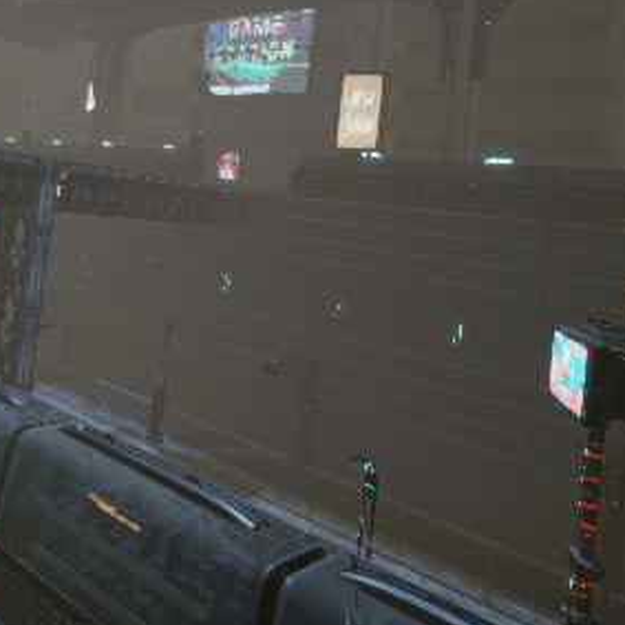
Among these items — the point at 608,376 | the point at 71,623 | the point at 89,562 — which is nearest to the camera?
the point at 608,376

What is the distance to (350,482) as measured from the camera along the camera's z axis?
33.2 metres

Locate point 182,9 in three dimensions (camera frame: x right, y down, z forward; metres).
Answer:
(-8.07, -19.02, 41.29)

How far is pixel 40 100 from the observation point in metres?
70.0

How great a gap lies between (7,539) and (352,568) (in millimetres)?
9634

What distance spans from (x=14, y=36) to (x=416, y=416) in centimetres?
4201

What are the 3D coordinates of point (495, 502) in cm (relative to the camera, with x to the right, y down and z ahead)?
(642, 663, 3012)

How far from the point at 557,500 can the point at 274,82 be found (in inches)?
1200

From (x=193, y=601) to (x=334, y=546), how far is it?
12658 millimetres

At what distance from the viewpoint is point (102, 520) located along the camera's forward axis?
16571mm

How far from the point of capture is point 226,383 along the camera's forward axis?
3714 centimetres

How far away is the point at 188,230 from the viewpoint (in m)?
38.0

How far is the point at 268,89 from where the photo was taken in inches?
1865

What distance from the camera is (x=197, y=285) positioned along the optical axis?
38.0 m

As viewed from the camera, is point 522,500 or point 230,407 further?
point 230,407

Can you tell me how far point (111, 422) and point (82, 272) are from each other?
477 inches

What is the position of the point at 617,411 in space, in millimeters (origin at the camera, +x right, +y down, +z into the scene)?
(5344, 1580, 14774)

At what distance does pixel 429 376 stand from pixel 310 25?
2612cm

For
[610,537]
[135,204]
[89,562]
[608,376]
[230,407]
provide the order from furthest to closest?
[230,407]
[135,204]
[610,537]
[89,562]
[608,376]

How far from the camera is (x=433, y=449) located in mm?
31076

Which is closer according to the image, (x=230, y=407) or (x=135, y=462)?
(x=135, y=462)

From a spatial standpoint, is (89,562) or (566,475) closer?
(89,562)

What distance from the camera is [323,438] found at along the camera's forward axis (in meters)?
34.2
